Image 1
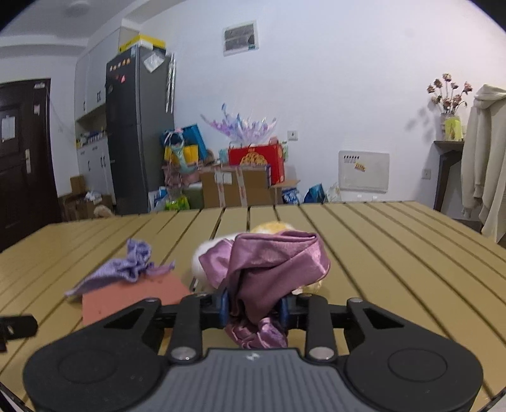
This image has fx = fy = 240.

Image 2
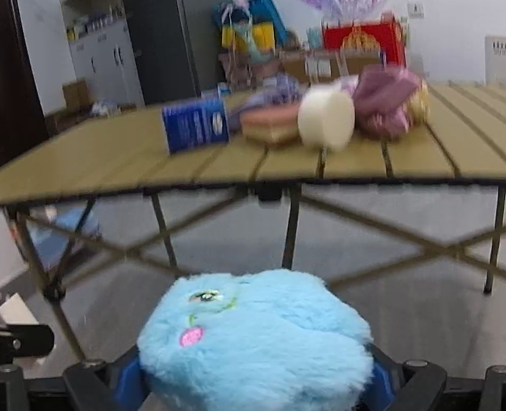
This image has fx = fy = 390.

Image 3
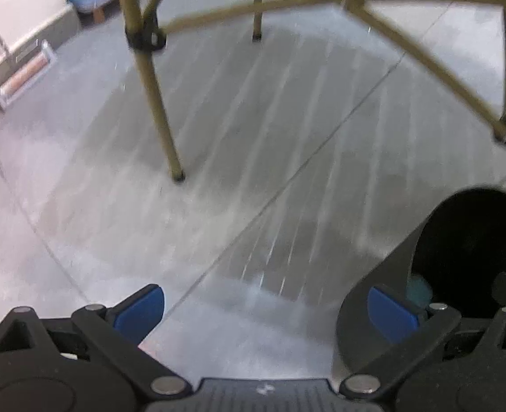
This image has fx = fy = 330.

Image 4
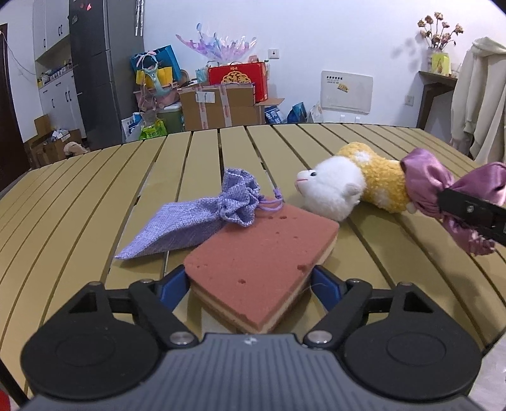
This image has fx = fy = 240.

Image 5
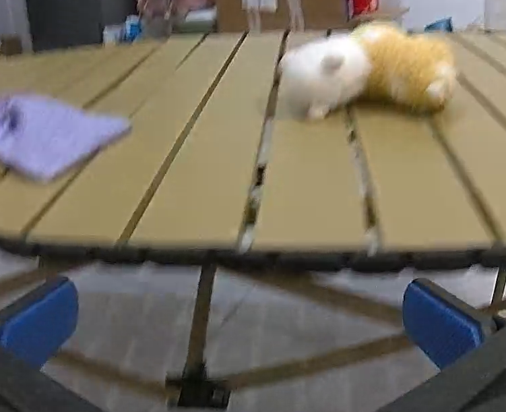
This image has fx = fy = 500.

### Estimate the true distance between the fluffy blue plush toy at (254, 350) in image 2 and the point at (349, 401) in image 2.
Best guess: 0.1 feet.

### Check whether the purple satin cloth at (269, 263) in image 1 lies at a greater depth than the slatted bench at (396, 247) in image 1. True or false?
false

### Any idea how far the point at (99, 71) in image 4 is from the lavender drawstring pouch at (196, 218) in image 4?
Roughly 7.0 feet.

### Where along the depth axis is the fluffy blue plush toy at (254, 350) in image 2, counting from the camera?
The fluffy blue plush toy at (254, 350) in image 2 sits about 0.3 feet away.

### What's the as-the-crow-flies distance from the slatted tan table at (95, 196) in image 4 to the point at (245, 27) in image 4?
About 6.5 feet apart.

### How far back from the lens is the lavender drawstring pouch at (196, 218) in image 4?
Its depth is about 0.6 feet.

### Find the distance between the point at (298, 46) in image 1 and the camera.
Estimated at 5.2 feet.

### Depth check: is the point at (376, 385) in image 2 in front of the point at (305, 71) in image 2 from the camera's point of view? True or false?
true

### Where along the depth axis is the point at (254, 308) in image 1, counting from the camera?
0.4 feet, roughly.

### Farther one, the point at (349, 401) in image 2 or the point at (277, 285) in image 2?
The point at (277, 285) in image 2, by depth.

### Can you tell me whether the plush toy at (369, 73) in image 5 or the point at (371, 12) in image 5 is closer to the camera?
Should be the plush toy at (369, 73) in image 5.

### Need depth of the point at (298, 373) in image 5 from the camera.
Close to 1.2 feet.

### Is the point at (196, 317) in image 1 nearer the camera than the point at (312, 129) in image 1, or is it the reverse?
The point at (196, 317) in image 1 sits closer.

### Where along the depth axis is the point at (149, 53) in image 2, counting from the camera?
That's 8.0 feet.

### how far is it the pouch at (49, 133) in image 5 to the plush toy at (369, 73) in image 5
Close to 0.8 feet.

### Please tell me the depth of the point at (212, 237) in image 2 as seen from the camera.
4.4 feet, roughly.

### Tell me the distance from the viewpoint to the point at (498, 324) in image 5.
0.3 feet or so.

